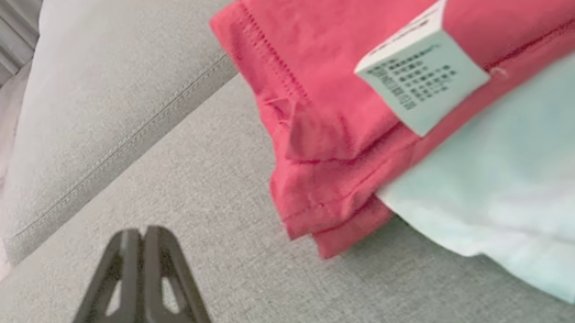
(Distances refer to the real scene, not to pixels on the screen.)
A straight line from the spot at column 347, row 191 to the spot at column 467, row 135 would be 0.04 m long.
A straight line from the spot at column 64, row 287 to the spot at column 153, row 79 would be 0.31 m long.
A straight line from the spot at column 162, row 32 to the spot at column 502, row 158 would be 0.50 m long.
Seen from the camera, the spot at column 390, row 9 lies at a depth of 0.21 m.
